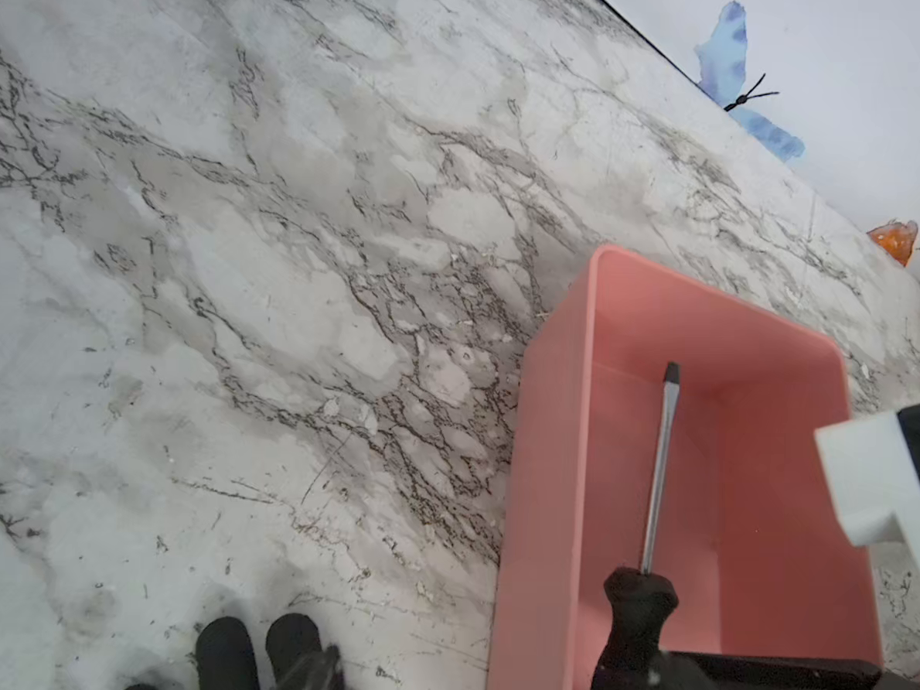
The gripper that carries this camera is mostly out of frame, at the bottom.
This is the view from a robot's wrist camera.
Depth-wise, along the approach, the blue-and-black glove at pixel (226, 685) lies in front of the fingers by 5.4 cm.
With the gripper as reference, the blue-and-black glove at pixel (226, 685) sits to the left.
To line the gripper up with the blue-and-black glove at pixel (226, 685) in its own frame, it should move 9.2 cm left and 7.8 cm down.
